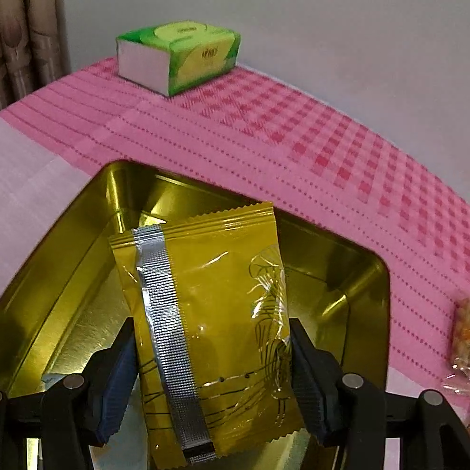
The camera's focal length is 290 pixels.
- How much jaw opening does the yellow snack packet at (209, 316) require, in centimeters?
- about 5.7 cm
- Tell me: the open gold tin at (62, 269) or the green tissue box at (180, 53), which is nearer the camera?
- the open gold tin
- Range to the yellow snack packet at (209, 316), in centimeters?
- about 10.4 cm
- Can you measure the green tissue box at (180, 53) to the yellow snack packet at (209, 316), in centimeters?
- about 27.7 cm
